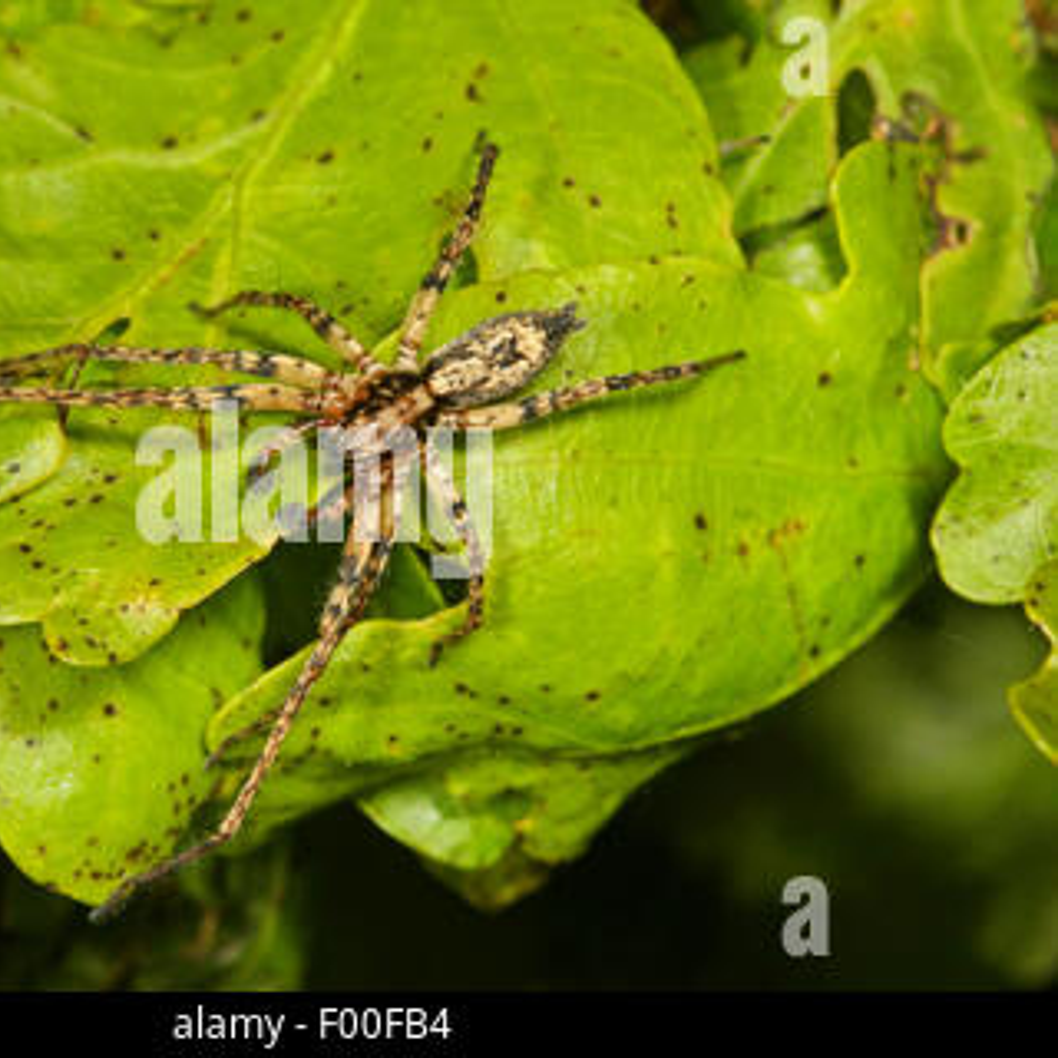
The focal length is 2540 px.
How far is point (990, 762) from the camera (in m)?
0.078
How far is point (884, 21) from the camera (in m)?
0.065
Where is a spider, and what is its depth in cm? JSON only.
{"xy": [348, 408], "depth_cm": 6.4}
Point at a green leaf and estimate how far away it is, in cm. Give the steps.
Pixel: (659, 533)
Endpoints: (262, 824), (917, 276)
Apparent span = sqrt((917 - 262)**2 + (824 - 276)**2) = 854 px
True span ~ 2.0 cm
Distance from the camera = focal length * true span / apparent span = 2540 * 2.0 / 854 = 5.9 cm
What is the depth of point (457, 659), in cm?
6.0
